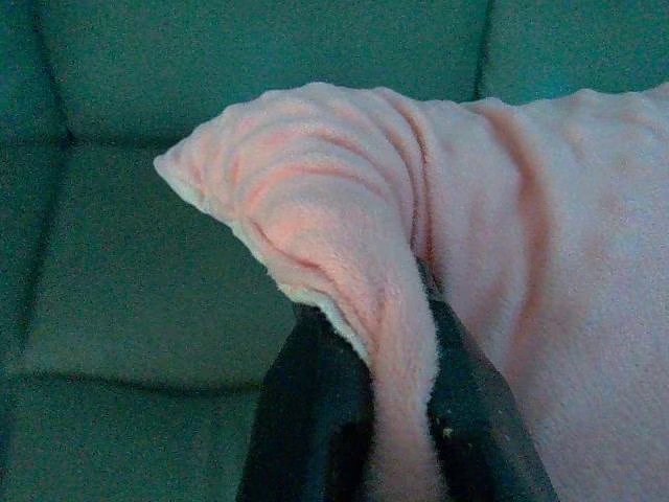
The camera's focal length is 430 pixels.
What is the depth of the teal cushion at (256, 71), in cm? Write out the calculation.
True size ≈ 48.3 cm
Edges: (54, 71), (475, 71)
Apparent size = 475 − 54 = 421 px
Depth = focal length × true size ÷ apparent size = 430 × 48.3 ÷ 421 = 49.3 cm
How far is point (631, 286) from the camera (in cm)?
9.1
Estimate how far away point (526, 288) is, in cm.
9.6
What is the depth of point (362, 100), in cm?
12.5
